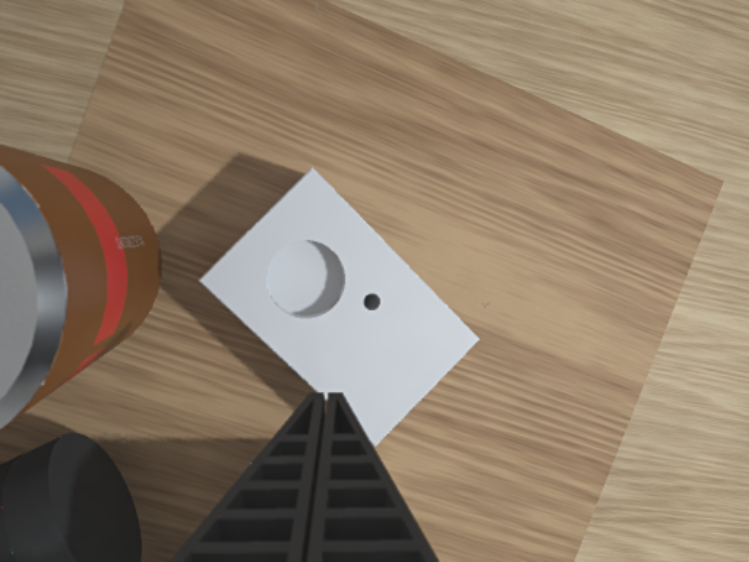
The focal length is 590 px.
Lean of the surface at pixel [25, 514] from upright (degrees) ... 57 degrees
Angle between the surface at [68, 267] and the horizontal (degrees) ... 88 degrees
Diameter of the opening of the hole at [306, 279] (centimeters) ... 3 cm
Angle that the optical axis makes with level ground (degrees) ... 80 degrees
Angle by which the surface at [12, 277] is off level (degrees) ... 0 degrees
